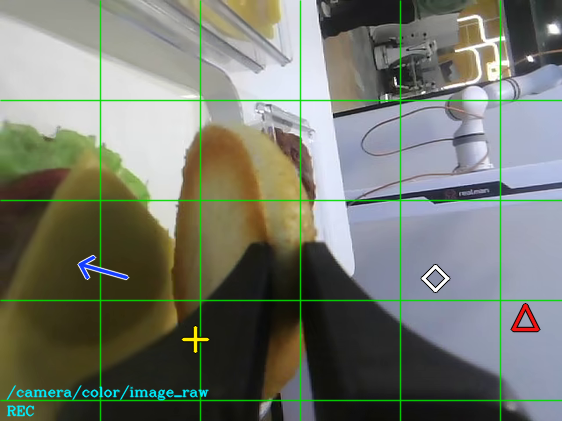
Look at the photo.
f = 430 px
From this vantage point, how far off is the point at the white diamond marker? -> 62.2 in
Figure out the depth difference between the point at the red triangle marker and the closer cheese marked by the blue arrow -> 52.4 in
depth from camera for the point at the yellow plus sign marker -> 2.8 in
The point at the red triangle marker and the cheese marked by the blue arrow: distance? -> 65.1 in
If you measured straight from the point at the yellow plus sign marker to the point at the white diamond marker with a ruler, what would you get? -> 64.7 in
